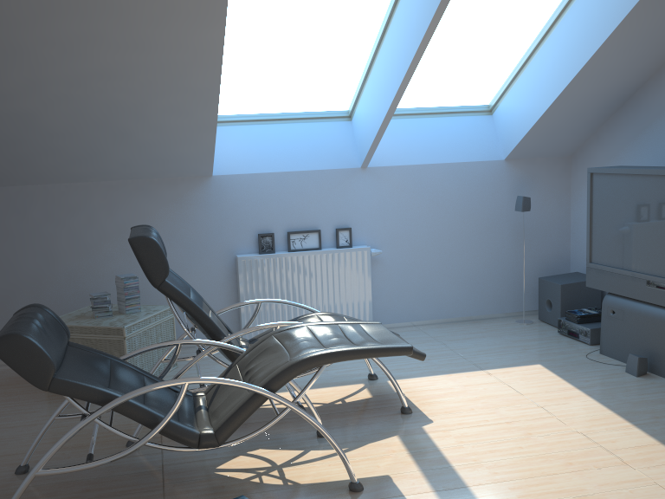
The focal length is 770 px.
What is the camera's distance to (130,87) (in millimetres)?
5195

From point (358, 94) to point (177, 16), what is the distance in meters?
2.48

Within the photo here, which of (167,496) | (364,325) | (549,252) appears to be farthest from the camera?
(549,252)

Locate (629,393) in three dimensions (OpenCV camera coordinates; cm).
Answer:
(196, 96, 513)

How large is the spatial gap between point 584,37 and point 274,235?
2963 mm

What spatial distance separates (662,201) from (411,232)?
7.63ft

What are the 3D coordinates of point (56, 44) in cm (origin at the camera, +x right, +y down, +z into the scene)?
(-168, -124, 465)

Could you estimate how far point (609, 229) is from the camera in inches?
235

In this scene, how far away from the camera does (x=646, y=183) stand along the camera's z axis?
5.54 metres

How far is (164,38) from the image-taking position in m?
4.76

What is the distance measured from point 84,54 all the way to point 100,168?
1.57 m

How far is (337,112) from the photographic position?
23.3 ft

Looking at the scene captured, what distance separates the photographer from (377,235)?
7046 millimetres

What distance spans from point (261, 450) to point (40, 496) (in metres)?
1.21

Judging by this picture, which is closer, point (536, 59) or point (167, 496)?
point (167, 496)

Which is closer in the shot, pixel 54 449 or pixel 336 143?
pixel 54 449

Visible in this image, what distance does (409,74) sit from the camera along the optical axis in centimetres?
559

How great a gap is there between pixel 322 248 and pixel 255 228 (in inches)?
25.3

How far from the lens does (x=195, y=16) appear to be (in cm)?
462

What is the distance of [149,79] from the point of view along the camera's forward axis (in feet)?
16.9

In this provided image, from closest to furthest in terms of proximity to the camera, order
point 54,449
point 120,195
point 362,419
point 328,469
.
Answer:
1. point 54,449
2. point 328,469
3. point 362,419
4. point 120,195

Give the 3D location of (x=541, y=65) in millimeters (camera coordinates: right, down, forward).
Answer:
(1729, -1522, 6461)

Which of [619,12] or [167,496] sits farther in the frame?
[619,12]
